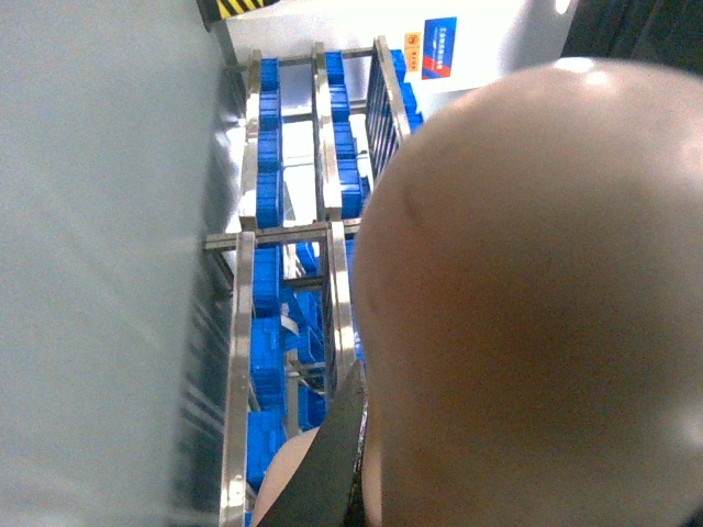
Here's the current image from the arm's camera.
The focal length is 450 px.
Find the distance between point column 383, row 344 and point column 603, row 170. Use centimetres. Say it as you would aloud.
three centimetres
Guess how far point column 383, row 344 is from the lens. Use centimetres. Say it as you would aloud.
six centimetres
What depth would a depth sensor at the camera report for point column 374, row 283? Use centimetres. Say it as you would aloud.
six centimetres
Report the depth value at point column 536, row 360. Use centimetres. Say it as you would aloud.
five centimetres
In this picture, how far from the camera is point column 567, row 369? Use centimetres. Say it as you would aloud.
five centimetres
